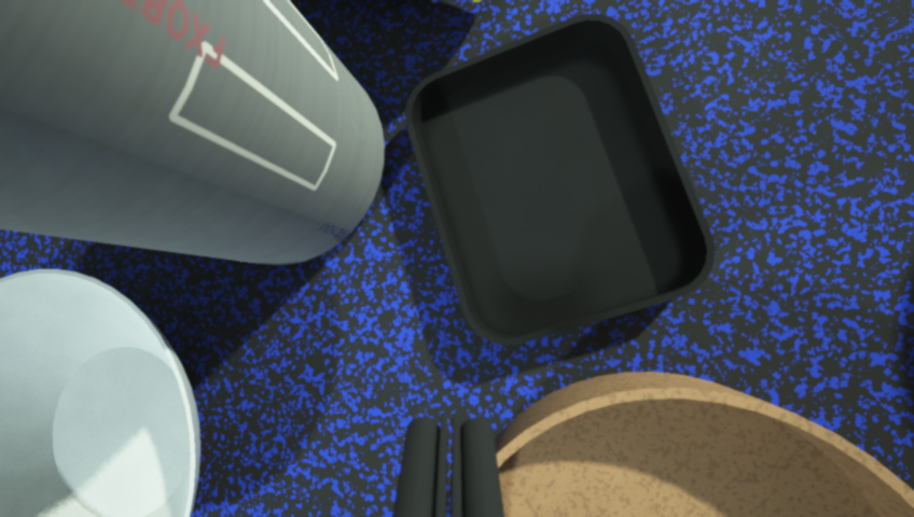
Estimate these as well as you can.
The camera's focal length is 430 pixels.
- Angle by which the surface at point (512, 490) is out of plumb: 90 deg
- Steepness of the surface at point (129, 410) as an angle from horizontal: 0 deg
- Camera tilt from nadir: 12 deg
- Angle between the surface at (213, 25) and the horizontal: 90 deg
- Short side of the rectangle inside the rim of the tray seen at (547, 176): 0.066 m
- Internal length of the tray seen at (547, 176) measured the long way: 0.082 m
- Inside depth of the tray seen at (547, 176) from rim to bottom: 0.011 m
